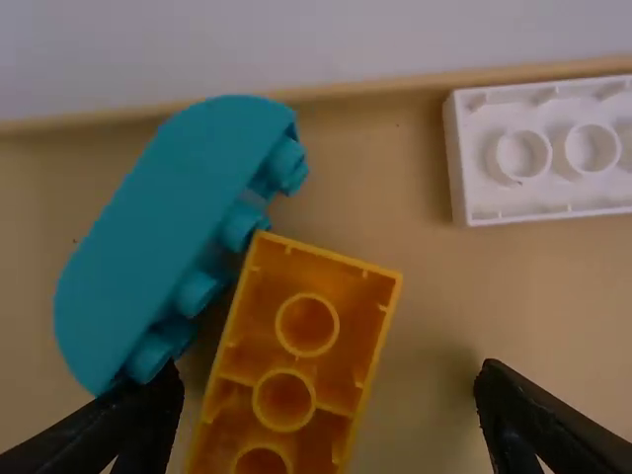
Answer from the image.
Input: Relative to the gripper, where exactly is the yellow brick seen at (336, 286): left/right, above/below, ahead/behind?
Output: 0.2 cm to the right; 2.7 cm up; 0.0 cm forward.
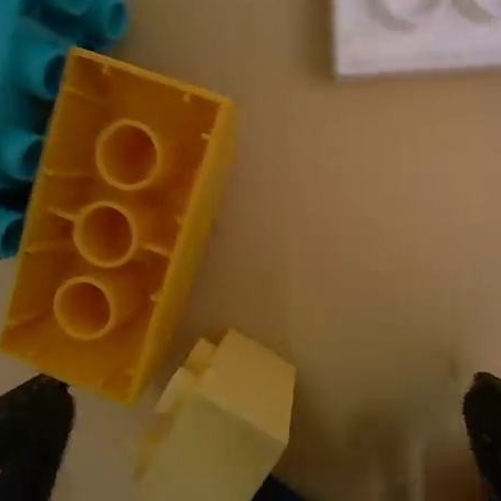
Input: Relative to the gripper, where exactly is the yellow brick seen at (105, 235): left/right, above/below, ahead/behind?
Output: 3.2 cm to the left; 3.5 cm up; 0.9 cm forward.
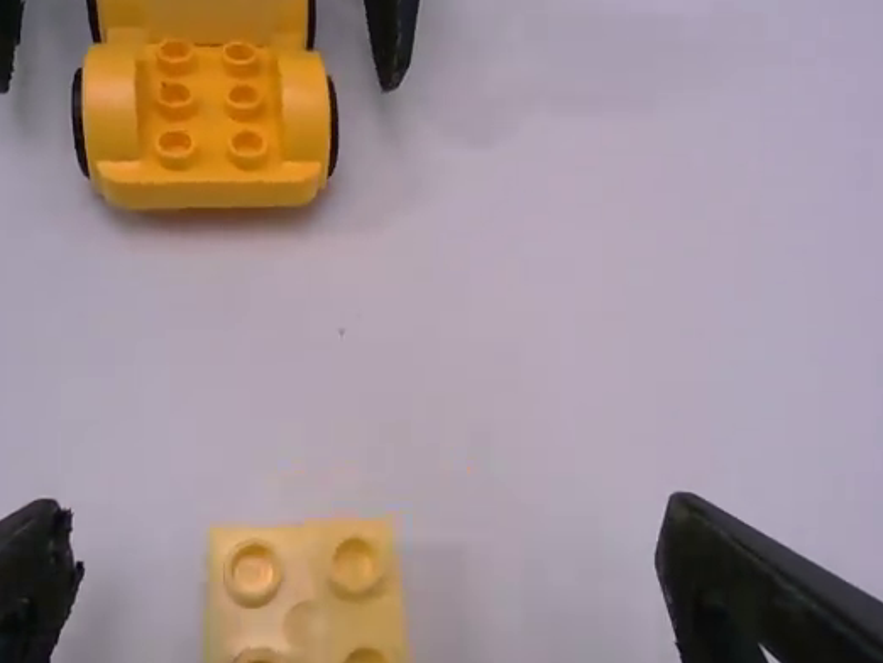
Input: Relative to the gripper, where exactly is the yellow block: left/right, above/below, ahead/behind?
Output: 1.0 cm to the left; 1.4 cm down; 0.7 cm forward.
